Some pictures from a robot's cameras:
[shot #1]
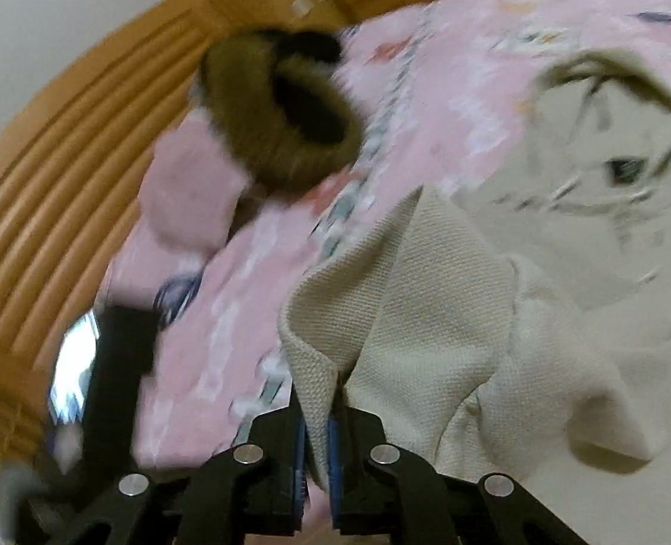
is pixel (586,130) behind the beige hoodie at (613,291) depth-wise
yes
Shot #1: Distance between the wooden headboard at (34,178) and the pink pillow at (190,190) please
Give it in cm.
It's about 47.3 centimeters.
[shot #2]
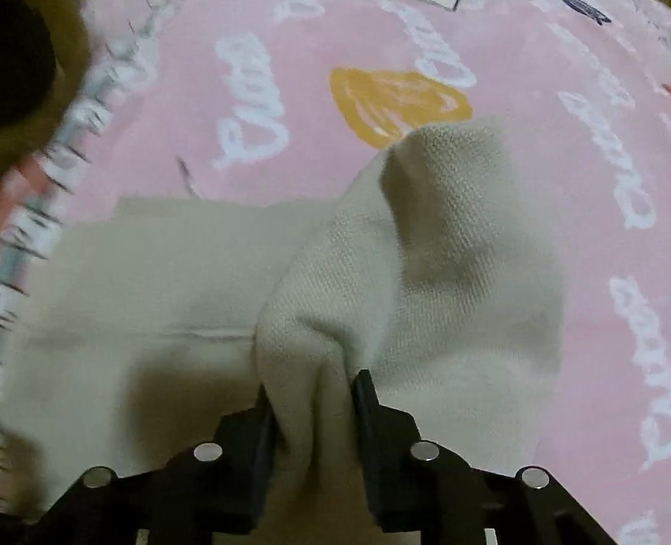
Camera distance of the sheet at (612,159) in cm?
It's roughly 27.8 centimeters from the lens.
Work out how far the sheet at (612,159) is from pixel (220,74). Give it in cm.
Close to 38.0 centimeters.
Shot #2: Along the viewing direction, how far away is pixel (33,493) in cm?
Around 13.9 centimeters.
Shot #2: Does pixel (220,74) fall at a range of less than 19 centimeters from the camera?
no
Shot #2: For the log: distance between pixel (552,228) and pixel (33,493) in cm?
My estimate is 39.9 centimeters.
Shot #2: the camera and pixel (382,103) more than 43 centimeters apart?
no
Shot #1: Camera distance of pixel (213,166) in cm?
Around 54.9 centimeters.
